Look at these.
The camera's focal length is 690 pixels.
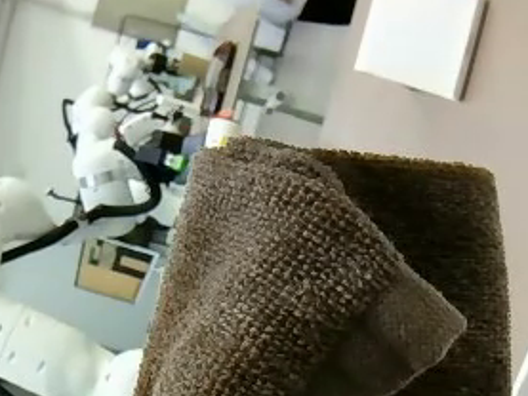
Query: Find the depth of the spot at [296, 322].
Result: In this image, the depth of the spot at [296, 322] is roughly 10.8cm.
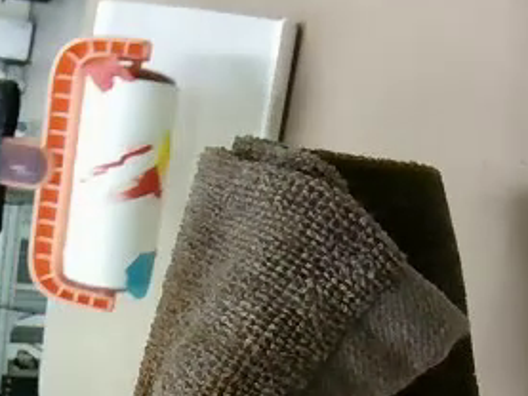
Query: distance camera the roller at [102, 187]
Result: In this image, the depth of the roller at [102, 187] is roughly 32.1cm.
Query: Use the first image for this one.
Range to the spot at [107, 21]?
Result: The camera is separated from the spot at [107, 21] by 613.3cm.
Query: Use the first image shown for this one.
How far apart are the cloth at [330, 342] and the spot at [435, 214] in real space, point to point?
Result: Straight-line distance, the cloth at [330, 342] to the spot at [435, 214]: 4.2cm.
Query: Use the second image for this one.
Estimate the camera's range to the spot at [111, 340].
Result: Seen from the camera, the spot at [111, 340] lies at a depth of 58.5cm.
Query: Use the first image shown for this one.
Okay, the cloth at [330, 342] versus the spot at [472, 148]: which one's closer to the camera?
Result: Of the cloth at [330, 342] and the spot at [472, 148], the lower depth value goes to the cloth at [330, 342].
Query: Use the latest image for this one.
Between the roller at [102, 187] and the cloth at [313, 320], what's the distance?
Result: The cloth at [313, 320] lies at a distance from the roller at [102, 187] of about 22.7cm.
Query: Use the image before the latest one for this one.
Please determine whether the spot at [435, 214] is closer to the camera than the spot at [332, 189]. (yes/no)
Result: no
